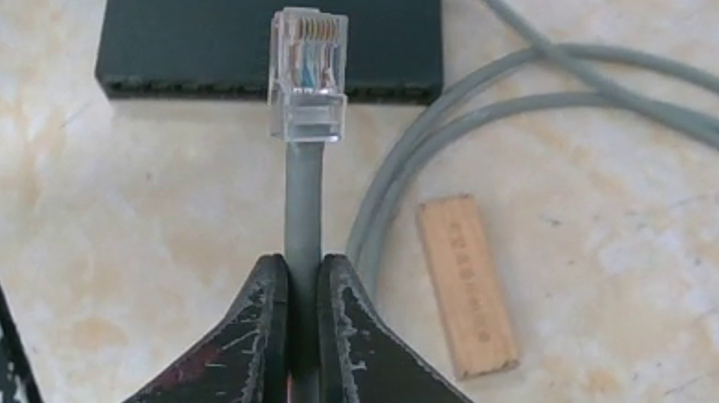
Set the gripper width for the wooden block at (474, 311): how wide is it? Looks like 2.6cm.
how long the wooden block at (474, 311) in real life Around 7.5cm, longest side.
